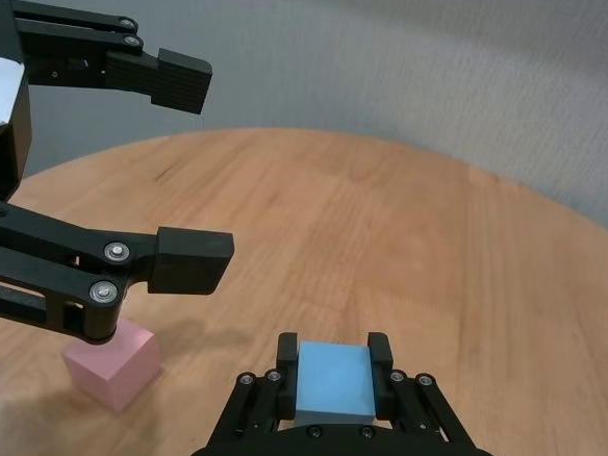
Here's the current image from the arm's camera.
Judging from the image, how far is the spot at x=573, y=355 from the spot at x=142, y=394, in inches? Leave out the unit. 10.3
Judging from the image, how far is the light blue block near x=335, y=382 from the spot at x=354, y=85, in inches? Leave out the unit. 16.6
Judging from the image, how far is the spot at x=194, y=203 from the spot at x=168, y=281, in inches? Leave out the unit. 9.9
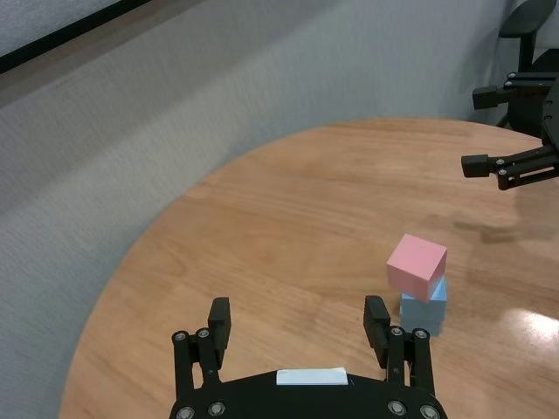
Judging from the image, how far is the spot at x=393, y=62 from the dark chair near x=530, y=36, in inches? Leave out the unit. 17.2
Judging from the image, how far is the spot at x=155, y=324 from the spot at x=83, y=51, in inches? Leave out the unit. 11.9
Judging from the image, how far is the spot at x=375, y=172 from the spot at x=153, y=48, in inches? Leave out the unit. 12.2
